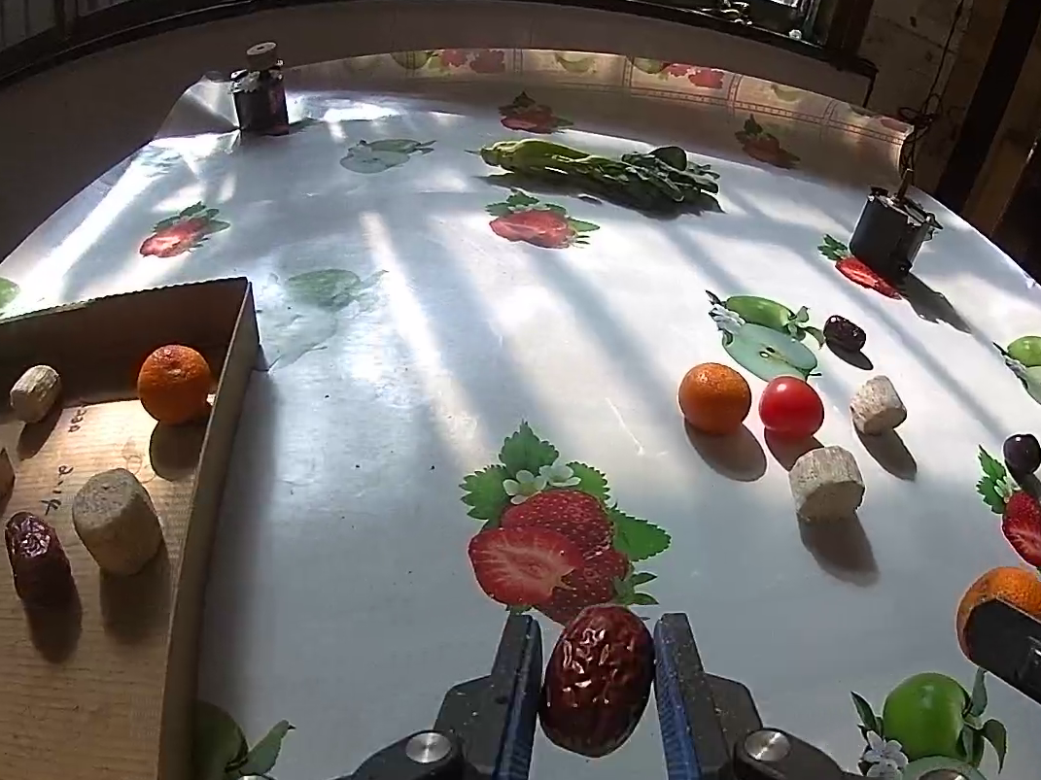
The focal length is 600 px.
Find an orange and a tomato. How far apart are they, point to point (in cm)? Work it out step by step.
Orange: pixel (715, 396), depth ≈ 25.6 cm
Tomato: pixel (791, 410), depth ≈ 26.4 cm
Gap across the image ≈ 3.8 cm
Depth gap = 26.4 - 25.6 = 0.8 cm
Total distance = √(gap across the image² + depth gap²) = √(3.8² + 0.8²) = 3.9 cm
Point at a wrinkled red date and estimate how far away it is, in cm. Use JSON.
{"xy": [602, 660], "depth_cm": 11.1}
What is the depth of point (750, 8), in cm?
104.0
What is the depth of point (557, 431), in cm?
25.7
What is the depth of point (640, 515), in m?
0.235
